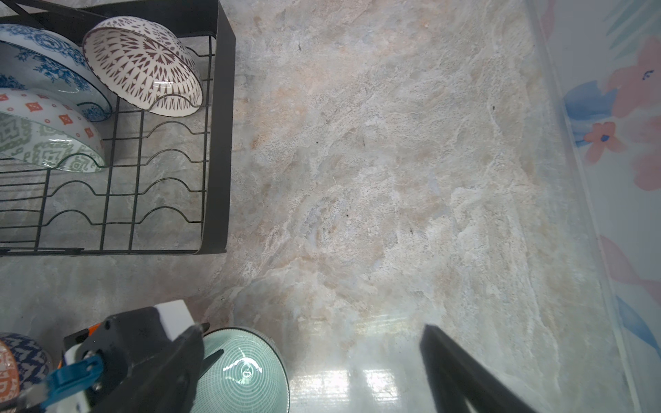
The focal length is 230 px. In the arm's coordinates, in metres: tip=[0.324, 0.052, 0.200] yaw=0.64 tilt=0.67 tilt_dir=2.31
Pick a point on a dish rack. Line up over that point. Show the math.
Dish rack: at (102, 207)
Going straight down, the gripper lands at: (324, 284)
Error right in the picture ≈ -0.301 m
Error up in the picture ≈ 0.096 m
Picture right, in the arm's axes = (cos(yaw), sin(yaw)) = (cos(0.64), sin(0.64)) = (0.802, 0.597)
Picture up, in the arm's axes = (-sin(yaw), cos(yaw)) = (-0.597, 0.802)
Move = error right · picture right + error up · picture up = -0.301 · (0.802, 0.597) + 0.096 · (-0.597, 0.802) = (-0.299, -0.103) m
Target = tip + move = (0.324, 0.052) + (-0.299, -0.103) = (0.025, -0.051) m
Length of the move = √((-0.299)² + (-0.103)²) = 0.316 m
Lined up before the move (within 0.02 m)? 0.316 ≥ 0.02, so no
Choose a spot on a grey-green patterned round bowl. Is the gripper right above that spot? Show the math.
Grey-green patterned round bowl: at (244, 384)
Going straight down, the gripper lands at: (324, 284)
Error right in the picture ≈ -0.087 m
Error up in the picture ≈ -0.096 m
Picture right, in the arm's axes = (cos(yaw), sin(yaw)) = (cos(0.64), sin(0.64)) = (0.802, 0.597)
Picture up, in the arm's axes = (-sin(yaw), cos(yaw)) = (-0.597, 0.802)
Move = error right · picture right + error up · picture up = -0.087 · (0.802, 0.597) + (-0.096) · (-0.597, 0.802) = (-0.012, -0.129) m
Target = tip + move = (0.324, 0.052) + (-0.012, -0.129) = (0.312, -0.077) m
Length of the move = √((-0.012)² + (-0.129)²) = 0.130 m
Lined up (within 0.02 m)? 0.130 ≥ 0.02, so no
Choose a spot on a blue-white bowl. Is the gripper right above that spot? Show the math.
Blue-white bowl: at (42, 48)
Going straight down, the gripper lands at: (324, 284)
Error right in the picture ≈ -0.281 m
Error up in the picture ≈ 0.230 m
Picture right, in the arm's axes = (cos(yaw), sin(yaw)) = (cos(0.64), sin(0.64)) = (0.802, 0.597)
Picture up, in the arm's axes = (-sin(yaw), cos(yaw)) = (-0.597, 0.802)
Move = error right · picture right + error up · picture up = -0.281 · (0.802, 0.597) + 0.230 · (-0.597, 0.802) = (-0.363, 0.017) m
Target = tip + move = (0.324, 0.052) + (-0.363, 0.017) = (-0.039, 0.069) m
Length of the move = √((-0.363)² + 0.017²) = 0.363 m
Lined up (within 0.02 m)? 0.363 ≥ 0.02, so no
